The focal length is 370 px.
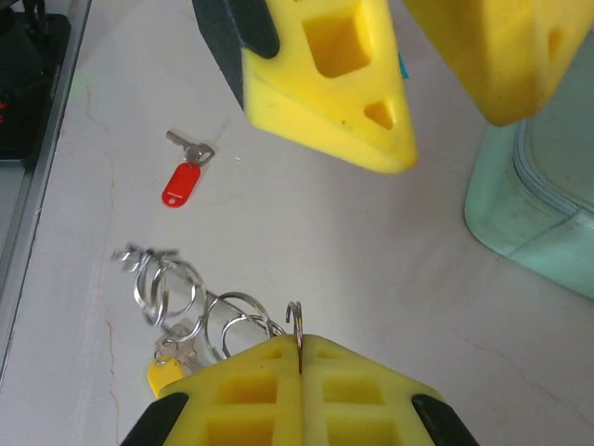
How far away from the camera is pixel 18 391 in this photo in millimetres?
239

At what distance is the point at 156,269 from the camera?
28.8cm

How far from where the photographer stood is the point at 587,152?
0.280 metres

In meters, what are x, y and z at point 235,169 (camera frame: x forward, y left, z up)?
(0.341, 0.056, 0.050)

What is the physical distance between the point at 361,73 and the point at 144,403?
0.850ft

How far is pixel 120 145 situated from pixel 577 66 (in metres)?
0.425

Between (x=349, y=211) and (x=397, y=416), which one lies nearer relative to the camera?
(x=397, y=416)

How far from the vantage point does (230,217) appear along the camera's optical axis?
31.7 cm

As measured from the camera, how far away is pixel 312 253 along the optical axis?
1.020ft

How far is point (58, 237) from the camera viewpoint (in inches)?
11.44

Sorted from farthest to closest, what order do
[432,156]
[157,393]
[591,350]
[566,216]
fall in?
1. [432,156]
2. [591,350]
3. [566,216]
4. [157,393]

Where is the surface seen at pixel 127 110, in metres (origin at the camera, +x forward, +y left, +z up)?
(0.359, 0.166, 0.112)

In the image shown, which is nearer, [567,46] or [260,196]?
[567,46]

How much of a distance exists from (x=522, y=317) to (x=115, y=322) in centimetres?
32.7

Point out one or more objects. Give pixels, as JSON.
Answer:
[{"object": "keyring", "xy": [186, 294]}]

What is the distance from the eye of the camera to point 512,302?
12.23 inches

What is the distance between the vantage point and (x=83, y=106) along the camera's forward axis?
1.163ft

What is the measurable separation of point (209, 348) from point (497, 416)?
0.219 metres
